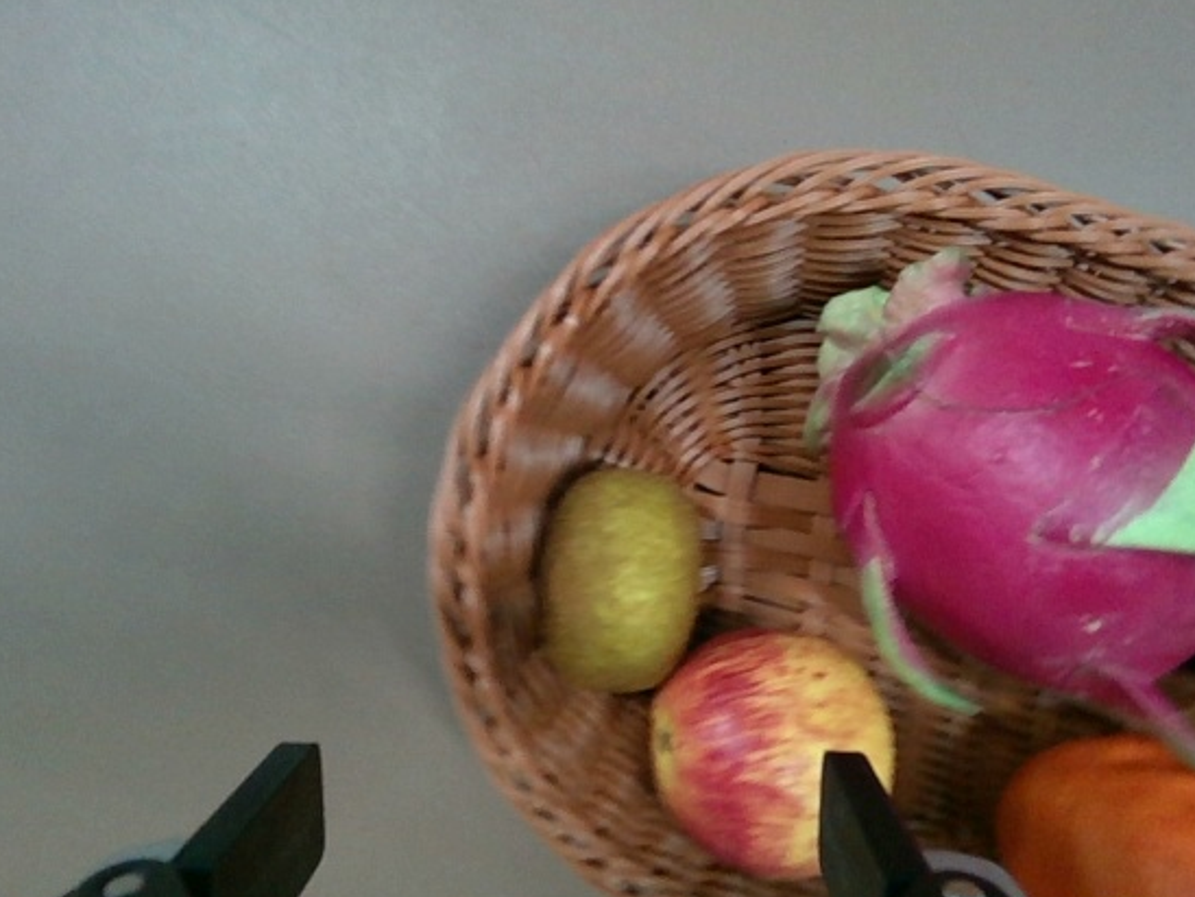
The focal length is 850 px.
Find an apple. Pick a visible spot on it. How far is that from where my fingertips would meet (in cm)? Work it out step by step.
Where the fingertips would meet: pixel (573, 800), depth ≈ 16.4 cm
Apple: pixel (753, 712), depth ≈ 23.1 cm
Ahead = object depth - fingertip depth = 23.1 - 16.4 = 6.7 cm
Right of the fingertips ≈ 4.5 cm
Down from the fingertips ≈ 0.1 cm
Distance = √(ahead² + right² + down²) = √(6.7² + 4.5² + 0.1²) = 8.1 cm
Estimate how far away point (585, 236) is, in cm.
29.9
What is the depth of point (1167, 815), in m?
0.240
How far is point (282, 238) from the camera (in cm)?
30.2
